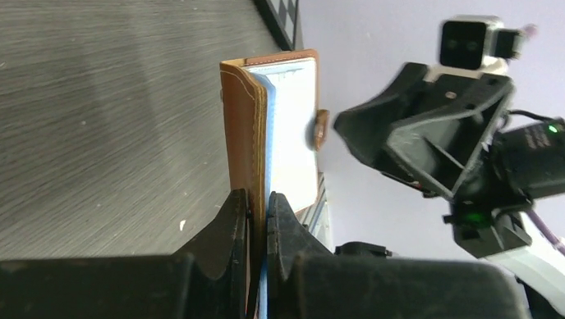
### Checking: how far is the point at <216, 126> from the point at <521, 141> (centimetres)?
Looks like 28.3 centimetres.

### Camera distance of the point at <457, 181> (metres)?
The camera is 0.260 metres from the point at <457, 181>.

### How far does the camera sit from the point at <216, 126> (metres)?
Its depth is about 0.371 metres.

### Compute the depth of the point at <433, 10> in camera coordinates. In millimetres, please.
About 666 millimetres.

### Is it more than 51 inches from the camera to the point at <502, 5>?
Nope

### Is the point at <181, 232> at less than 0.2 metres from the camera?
Nope

